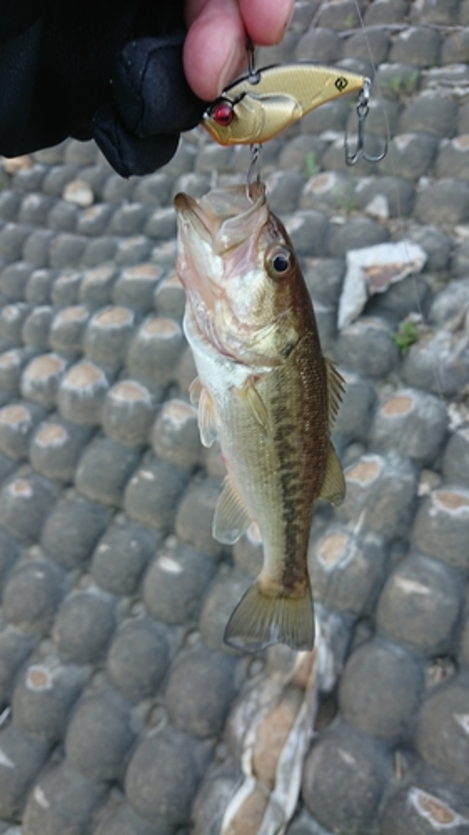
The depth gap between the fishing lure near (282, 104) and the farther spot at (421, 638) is 15.6cm.
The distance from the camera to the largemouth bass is 39.4cm.
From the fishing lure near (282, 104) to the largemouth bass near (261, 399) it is 11.0cm.
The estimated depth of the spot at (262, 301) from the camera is 38.7cm.
